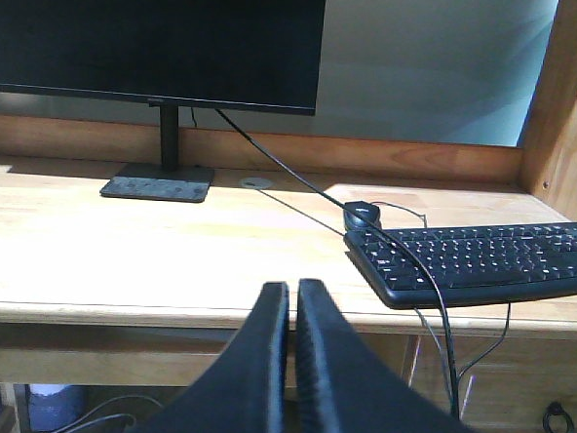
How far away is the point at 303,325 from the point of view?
10.3 centimetres

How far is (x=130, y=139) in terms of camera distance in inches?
40.79

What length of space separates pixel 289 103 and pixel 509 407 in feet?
1.858

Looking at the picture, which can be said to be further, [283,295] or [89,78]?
[89,78]

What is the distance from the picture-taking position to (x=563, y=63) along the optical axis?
952 mm

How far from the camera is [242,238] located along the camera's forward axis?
734 mm

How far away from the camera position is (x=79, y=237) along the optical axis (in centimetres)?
66.6

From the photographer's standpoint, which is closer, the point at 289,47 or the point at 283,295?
the point at 283,295

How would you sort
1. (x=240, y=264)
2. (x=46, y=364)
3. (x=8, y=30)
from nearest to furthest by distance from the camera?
(x=46, y=364) → (x=240, y=264) → (x=8, y=30)

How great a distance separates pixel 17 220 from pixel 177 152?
361mm

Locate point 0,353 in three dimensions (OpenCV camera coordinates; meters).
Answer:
(-0.317, 0.151, 0.547)

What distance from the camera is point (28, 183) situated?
819 millimetres

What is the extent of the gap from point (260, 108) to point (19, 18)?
0.422 m

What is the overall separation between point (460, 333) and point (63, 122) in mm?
874

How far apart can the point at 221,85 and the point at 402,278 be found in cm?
45.8

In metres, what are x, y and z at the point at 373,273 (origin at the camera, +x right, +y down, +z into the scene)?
(0.109, 0.073, 0.618)

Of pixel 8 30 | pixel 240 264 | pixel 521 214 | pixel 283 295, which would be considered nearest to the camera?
pixel 283 295

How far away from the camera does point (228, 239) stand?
0.728 m

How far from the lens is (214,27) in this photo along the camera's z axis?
0.794 m

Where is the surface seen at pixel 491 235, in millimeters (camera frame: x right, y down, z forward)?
(305, 28, 728)

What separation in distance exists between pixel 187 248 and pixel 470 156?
2.321 ft

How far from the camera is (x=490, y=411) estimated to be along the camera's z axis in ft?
2.141
